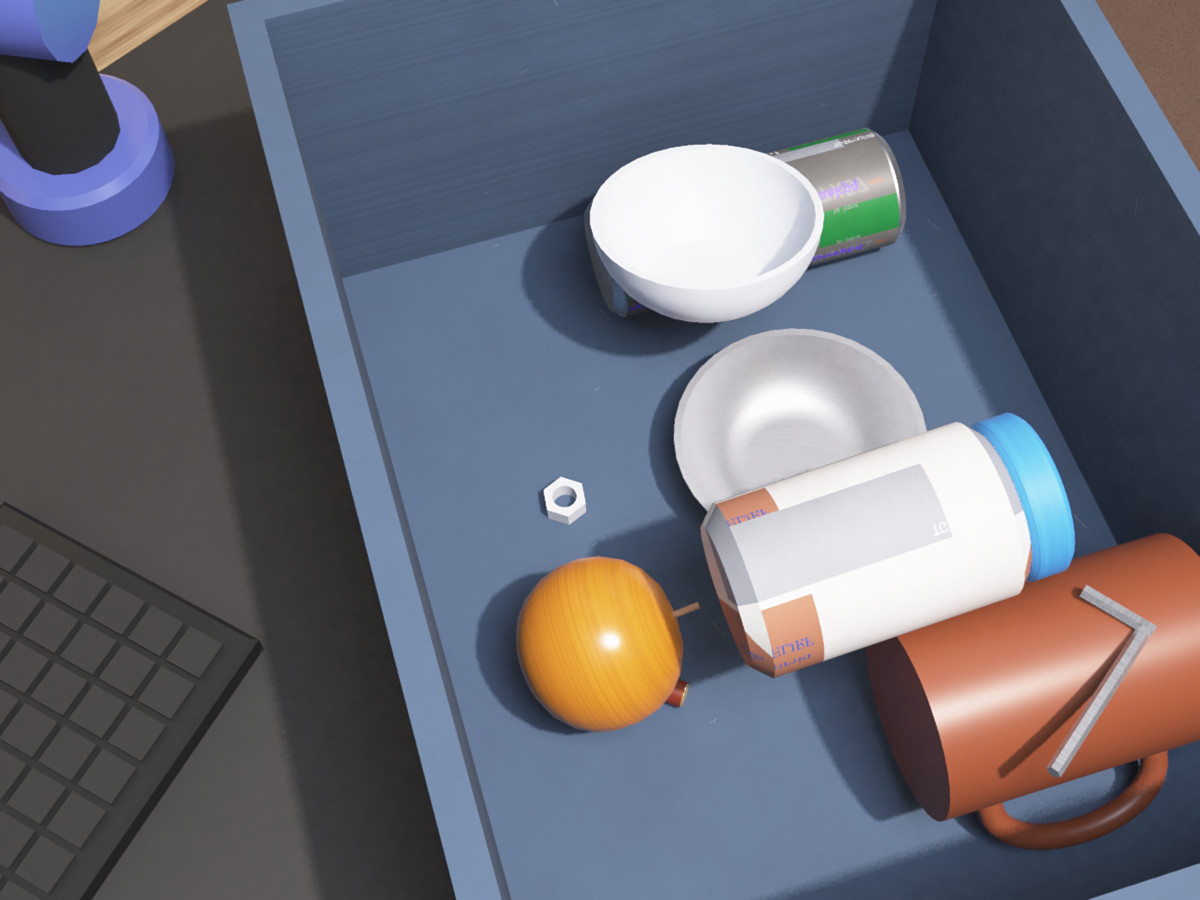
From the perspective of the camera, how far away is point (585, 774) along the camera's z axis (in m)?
0.616

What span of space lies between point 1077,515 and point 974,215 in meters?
0.143

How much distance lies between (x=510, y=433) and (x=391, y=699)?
12.7 centimetres

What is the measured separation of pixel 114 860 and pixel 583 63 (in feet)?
1.191

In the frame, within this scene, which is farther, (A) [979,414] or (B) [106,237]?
(B) [106,237]

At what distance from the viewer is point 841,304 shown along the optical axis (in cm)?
71.4

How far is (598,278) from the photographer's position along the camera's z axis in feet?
2.336

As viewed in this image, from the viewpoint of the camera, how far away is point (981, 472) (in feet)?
1.697

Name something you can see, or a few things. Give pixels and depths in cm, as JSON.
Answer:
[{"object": "hex key", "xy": [1108, 681], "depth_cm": 52.2}, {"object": "bowl", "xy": [706, 230], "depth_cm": 67.3}]

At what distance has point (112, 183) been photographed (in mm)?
718

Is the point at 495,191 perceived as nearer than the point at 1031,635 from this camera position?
No

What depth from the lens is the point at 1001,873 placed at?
0.594 m

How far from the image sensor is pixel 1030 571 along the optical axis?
533 millimetres

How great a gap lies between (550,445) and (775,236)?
0.426ft

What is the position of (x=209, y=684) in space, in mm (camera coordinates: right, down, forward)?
(-153, 92, 626)

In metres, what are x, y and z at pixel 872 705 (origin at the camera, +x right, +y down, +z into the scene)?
(0.107, 0.100, 0.626)

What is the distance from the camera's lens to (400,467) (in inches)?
26.82

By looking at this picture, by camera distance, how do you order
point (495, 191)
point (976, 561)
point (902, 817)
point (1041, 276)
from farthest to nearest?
point (495, 191) > point (1041, 276) > point (902, 817) > point (976, 561)
